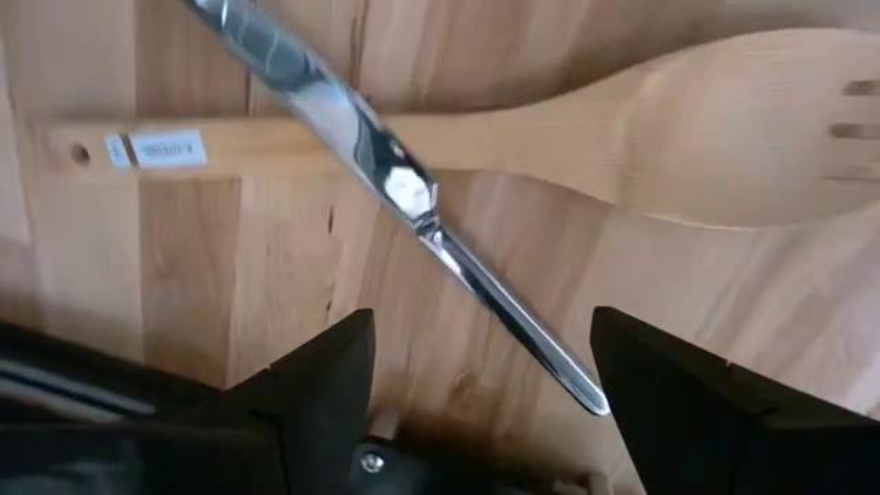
which direction should the gripper slide sideways so it gets closer to the silver knife at <399, 186>?
left
Is the slotted wooden spoon at <578, 131> to the left of the fingers? True or false?
False.
Would the gripper fingertips overshoot the slotted wooden spoon at <578, 131> given a forward move of 0.03 m? True or false?
False.
